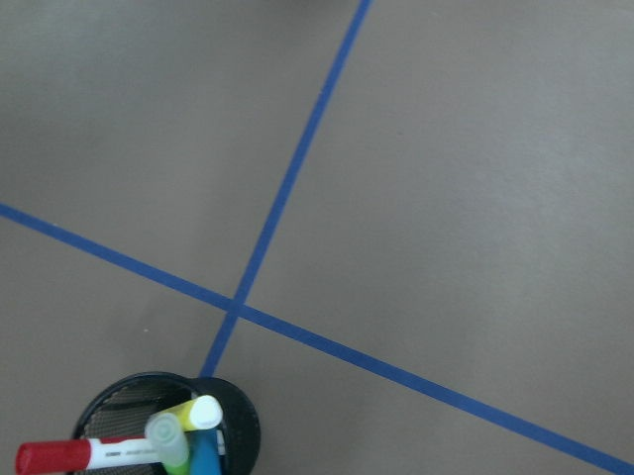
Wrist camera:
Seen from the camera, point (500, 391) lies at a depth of 12.7 in.
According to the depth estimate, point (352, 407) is 12.8 in from the camera.
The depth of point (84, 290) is 14.3 in.
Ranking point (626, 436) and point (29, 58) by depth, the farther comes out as point (29, 58).
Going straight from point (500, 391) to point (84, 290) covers 12.8 in.
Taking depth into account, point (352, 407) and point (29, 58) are 17.0 in apart.
